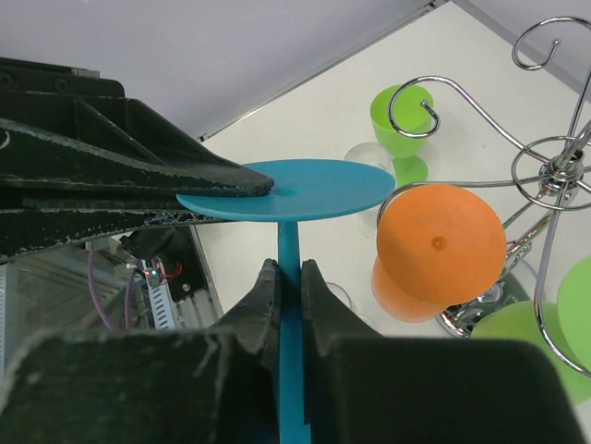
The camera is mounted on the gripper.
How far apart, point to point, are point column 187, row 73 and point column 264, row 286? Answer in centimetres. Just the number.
75.7

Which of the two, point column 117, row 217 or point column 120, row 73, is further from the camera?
point column 120, row 73

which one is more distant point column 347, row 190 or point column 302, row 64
point column 302, row 64

